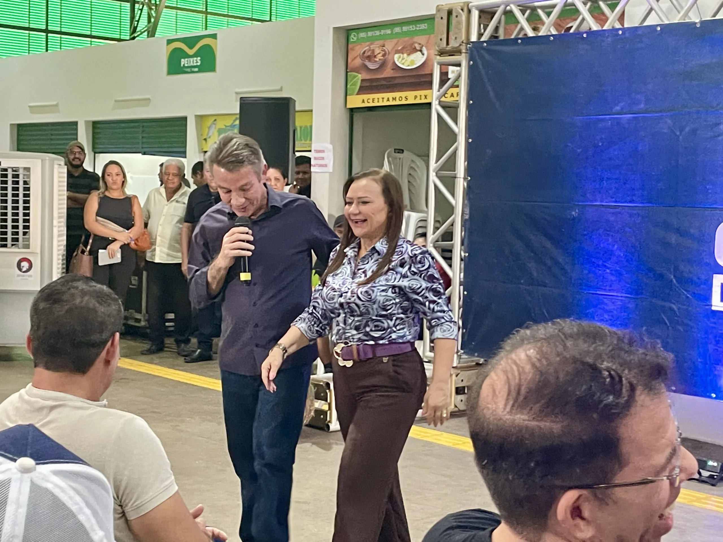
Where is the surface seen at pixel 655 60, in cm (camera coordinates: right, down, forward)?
(165, -118, 536)

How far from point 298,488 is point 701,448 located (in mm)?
2489

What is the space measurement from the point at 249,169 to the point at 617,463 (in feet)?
8.81

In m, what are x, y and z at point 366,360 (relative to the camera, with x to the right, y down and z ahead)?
(0.02, 0.32, 3.41)

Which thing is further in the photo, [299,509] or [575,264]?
[575,264]

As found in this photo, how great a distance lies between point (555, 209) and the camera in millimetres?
5848

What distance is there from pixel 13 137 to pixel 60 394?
13.7 metres

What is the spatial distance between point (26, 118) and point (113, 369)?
43.0ft

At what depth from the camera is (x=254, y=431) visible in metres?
3.63

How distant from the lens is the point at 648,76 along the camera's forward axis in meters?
5.39

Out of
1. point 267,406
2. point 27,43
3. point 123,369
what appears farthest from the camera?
point 27,43

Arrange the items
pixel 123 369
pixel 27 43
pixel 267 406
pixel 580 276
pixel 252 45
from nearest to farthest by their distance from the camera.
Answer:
1. pixel 267 406
2. pixel 580 276
3. pixel 123 369
4. pixel 252 45
5. pixel 27 43

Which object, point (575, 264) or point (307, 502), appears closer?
point (307, 502)

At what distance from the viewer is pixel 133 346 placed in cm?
954

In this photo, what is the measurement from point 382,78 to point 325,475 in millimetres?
4307

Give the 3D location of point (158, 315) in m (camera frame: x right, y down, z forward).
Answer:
(-1.90, 0.42, 9.02)

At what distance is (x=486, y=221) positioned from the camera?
6.28 m

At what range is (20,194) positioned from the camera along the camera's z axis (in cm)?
800

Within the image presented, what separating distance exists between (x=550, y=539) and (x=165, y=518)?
119 centimetres

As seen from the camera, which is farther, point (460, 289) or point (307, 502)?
point (460, 289)

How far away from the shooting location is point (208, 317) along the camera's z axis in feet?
28.5

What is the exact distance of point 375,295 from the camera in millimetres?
3422

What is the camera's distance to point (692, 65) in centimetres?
519
